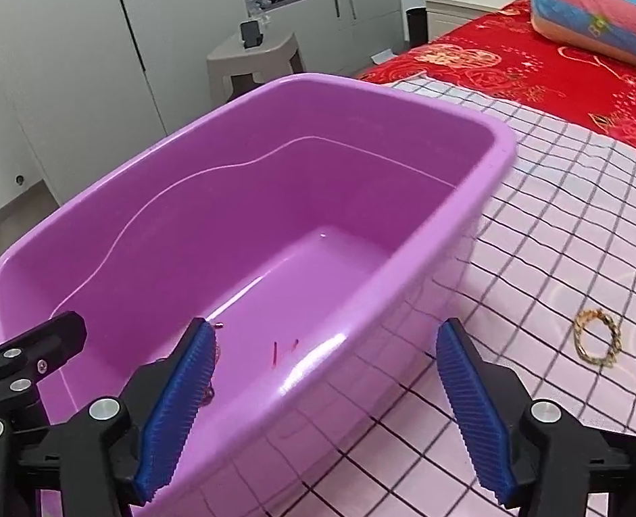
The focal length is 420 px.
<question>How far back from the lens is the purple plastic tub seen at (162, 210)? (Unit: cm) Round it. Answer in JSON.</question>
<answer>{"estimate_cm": 35}</answer>
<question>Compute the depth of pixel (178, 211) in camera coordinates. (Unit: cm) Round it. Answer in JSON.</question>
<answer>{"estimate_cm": 36}</answer>
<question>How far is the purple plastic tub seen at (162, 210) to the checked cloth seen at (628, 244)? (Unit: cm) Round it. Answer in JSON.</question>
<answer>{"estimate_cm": 51}</answer>
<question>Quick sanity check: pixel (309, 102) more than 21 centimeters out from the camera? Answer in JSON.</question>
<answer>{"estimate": true}</answer>
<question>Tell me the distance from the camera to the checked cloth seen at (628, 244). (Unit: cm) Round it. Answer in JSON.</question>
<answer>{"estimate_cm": 39}</answer>
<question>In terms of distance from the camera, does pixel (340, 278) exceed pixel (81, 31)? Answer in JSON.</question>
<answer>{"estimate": false}</answer>
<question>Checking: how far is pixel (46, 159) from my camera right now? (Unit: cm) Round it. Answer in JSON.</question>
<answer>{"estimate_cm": 125}</answer>
